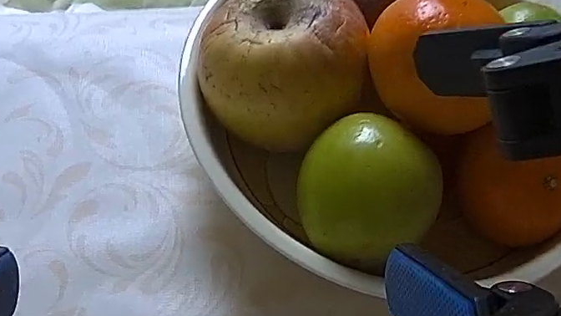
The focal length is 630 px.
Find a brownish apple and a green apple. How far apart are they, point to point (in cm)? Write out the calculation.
Brownish apple: at (281, 72), depth ≈ 21.8 cm
Green apple: at (369, 185), depth ≈ 20.1 cm
Offset across the image ≈ 4.7 cm
Depth offset = 21.8 - 20.1 = 1.7 cm
Total distance = √(offset across the image² + depth offset²) = √(4.7² + 1.7²) = 5.0 cm
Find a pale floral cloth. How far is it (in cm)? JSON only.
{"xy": [35, 164], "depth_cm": 26.9}
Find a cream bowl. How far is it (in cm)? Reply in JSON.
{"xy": [191, 114], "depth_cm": 24.1}
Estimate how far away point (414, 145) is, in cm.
20.6
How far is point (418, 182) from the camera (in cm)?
20.2
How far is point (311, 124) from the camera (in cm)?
22.2
